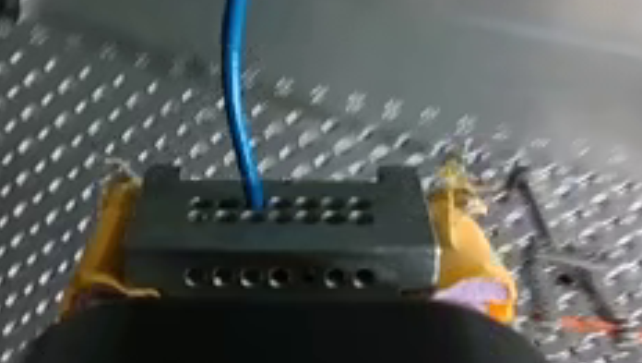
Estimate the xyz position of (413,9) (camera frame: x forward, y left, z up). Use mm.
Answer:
(430, -48, 89)

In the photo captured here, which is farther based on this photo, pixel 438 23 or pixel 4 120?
pixel 4 120

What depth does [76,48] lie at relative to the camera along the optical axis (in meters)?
0.454

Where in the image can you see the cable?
[242,4]

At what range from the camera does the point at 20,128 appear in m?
0.472

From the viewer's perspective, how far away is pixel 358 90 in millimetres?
447

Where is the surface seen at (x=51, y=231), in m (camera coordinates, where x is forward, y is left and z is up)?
(0.492, 0.163, -0.030)

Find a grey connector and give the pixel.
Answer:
[275, 225]

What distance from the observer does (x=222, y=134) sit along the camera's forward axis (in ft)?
1.516

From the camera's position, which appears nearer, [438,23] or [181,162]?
[438,23]

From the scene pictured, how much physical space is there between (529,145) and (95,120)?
0.241 meters

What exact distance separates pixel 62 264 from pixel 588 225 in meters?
0.306

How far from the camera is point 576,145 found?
44.6cm

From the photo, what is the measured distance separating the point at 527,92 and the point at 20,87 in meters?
0.280

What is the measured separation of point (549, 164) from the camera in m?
0.451

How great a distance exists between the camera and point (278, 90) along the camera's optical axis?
451mm

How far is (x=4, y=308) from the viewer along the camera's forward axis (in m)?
0.513

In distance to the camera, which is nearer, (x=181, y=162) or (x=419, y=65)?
(x=419, y=65)
